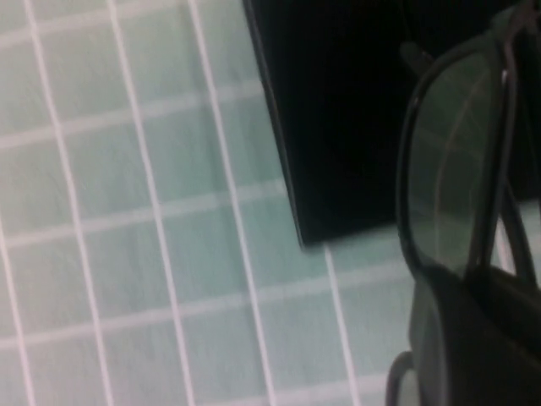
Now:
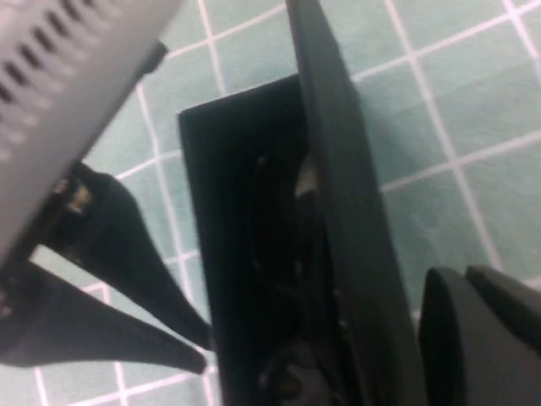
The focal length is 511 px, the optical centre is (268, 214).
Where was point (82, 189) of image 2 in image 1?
out of view
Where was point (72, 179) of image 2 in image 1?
out of view
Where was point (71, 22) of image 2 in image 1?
out of view
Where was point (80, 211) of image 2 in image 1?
out of view
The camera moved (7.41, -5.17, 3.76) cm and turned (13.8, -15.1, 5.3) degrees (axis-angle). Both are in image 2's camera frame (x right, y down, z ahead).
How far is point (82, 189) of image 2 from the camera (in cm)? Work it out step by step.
In image 1: out of view, so can't triangulate
Depth by eye ≈ 15.5 cm
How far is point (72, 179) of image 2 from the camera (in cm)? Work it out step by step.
In image 1: out of view, so can't triangulate
Depth by eye ≈ 15.1 cm
